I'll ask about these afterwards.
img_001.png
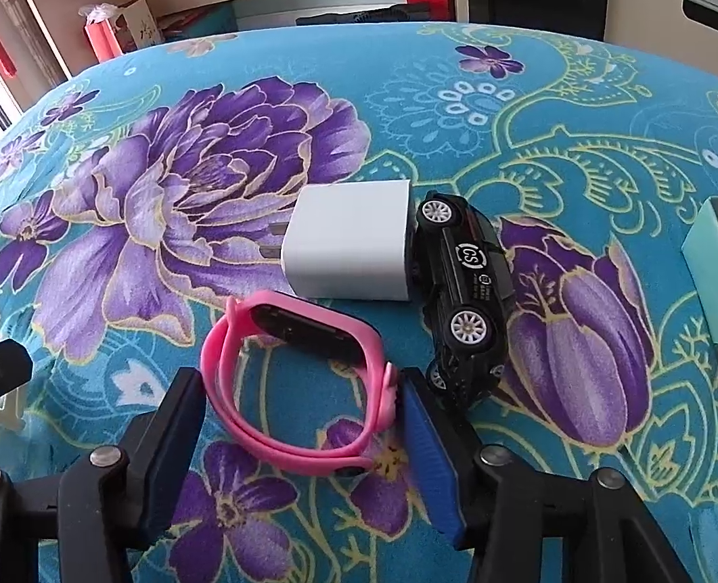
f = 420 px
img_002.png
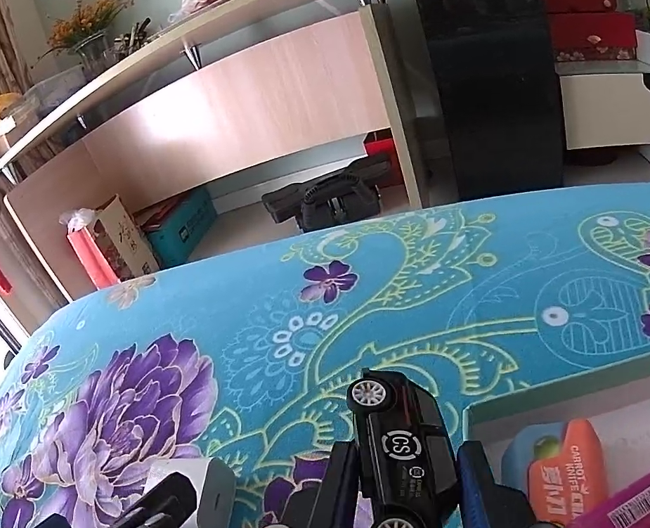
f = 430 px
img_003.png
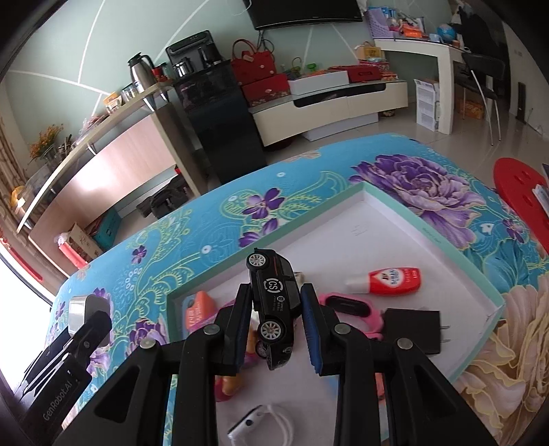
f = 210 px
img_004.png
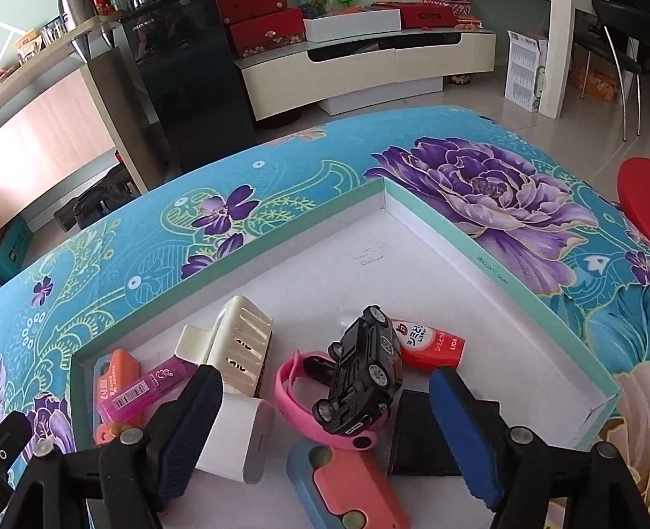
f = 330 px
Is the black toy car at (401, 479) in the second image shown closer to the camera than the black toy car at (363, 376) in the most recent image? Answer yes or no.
yes
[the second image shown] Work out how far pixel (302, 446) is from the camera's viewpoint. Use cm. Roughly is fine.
21 centimeters
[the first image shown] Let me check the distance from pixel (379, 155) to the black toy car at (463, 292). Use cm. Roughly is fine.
10 centimeters
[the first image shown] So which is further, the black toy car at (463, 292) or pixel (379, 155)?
pixel (379, 155)
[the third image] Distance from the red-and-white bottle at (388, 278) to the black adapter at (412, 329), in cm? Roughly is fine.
5 centimeters
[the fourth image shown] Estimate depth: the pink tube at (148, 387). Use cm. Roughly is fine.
17 centimeters
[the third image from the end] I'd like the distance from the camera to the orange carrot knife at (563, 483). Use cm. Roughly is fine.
12 centimeters
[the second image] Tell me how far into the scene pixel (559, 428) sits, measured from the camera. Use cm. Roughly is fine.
14 centimeters
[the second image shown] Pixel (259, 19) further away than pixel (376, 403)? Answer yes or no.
yes
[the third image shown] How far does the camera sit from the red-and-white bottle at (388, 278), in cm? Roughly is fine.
17 centimeters
